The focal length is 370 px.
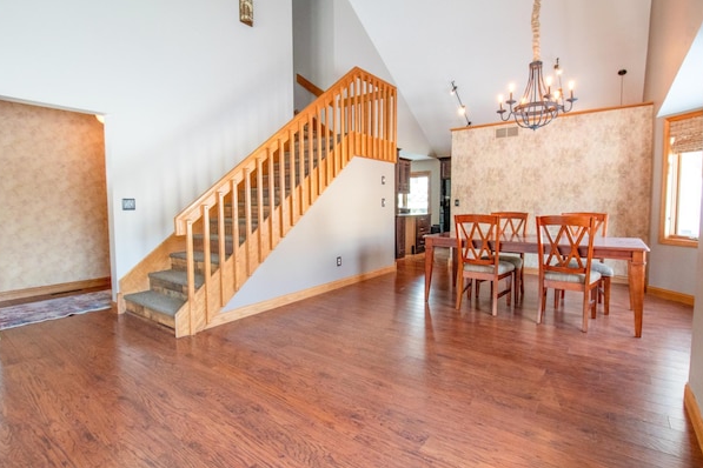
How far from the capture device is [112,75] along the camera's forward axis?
11.6 feet

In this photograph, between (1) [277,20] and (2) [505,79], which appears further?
(2) [505,79]

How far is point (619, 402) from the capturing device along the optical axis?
2107 mm

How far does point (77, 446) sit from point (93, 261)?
406 cm

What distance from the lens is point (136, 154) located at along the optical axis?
378 centimetres

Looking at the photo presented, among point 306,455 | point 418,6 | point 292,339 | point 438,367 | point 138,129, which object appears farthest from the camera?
point 418,6

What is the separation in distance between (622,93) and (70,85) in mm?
7304

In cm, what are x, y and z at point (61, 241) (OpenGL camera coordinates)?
(-374, -10, -471)

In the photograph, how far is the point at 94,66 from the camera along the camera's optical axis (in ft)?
11.2

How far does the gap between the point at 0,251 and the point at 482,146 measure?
6.77 m

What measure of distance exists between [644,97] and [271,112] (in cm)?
538

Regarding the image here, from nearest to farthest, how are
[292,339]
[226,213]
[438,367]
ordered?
[438,367], [292,339], [226,213]

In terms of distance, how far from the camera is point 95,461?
62.7 inches

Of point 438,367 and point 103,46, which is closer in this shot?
point 438,367

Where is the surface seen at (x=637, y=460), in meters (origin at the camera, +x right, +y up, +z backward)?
(1.23, -0.98, -1.64)

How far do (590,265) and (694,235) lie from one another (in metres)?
2.01

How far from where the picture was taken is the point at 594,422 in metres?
1.91

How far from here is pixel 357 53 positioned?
6.85 meters

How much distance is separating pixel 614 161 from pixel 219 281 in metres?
5.34

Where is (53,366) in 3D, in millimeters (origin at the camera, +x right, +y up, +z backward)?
(-2066, -918, -2534)

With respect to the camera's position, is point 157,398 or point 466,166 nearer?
point 157,398

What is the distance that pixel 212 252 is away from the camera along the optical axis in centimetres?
387

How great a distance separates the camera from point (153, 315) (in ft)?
11.2
